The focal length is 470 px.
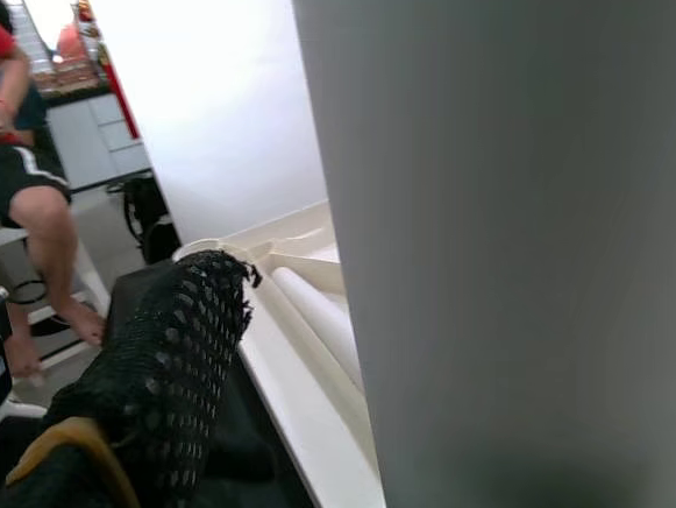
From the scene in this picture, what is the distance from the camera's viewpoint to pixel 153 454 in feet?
0.176

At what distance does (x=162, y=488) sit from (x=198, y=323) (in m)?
0.021

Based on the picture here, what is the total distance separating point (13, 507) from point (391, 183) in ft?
0.152

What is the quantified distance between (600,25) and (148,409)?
62 millimetres

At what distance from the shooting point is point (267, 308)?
0.409 m

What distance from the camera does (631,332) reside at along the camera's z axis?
0.137 ft

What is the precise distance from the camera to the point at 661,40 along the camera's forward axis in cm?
4.5

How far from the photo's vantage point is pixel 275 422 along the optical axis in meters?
0.292

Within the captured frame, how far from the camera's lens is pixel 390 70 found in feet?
0.181

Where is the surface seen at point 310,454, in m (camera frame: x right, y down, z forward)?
(-0.015, 0.112, 0.260)

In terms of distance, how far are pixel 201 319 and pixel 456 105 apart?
4.6cm

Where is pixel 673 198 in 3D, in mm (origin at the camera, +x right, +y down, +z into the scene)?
(38, -6, 51)

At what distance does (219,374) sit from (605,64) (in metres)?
0.065

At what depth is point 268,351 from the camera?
353 mm

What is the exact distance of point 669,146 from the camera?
4.9 centimetres

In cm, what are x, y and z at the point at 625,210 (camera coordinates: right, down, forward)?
(3.3, -0.5, 5.2)

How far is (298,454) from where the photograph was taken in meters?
0.261
